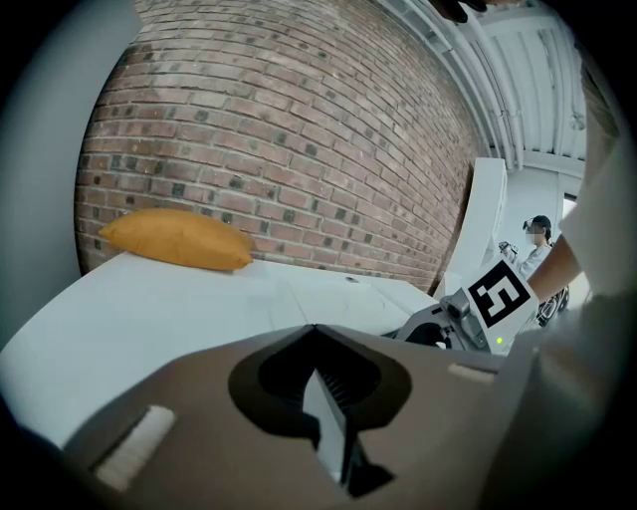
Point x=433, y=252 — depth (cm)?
around 98.3 centimeters
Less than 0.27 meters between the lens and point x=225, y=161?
nope
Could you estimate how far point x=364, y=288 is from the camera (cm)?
around 55.9 centimeters
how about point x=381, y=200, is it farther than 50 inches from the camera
nope
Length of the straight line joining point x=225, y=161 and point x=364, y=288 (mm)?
around 643 millimeters
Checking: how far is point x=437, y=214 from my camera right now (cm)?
around 85.0 centimeters
